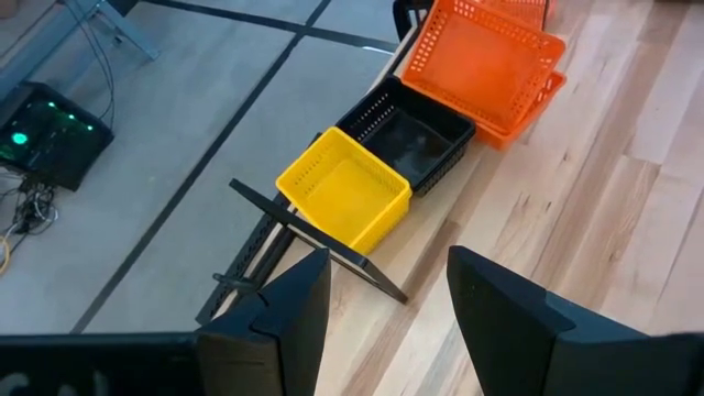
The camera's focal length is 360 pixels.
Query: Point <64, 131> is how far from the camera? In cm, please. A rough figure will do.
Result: That's 221 cm.
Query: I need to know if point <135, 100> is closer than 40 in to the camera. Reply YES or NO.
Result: NO
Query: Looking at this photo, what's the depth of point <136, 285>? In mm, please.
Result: Looks like 1779 mm.
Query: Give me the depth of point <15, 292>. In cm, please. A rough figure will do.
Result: The camera is 206 cm from point <15, 292>.
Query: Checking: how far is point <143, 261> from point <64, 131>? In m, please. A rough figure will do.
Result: I'd say 1.11 m.
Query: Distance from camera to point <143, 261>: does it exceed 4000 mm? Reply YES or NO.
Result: NO
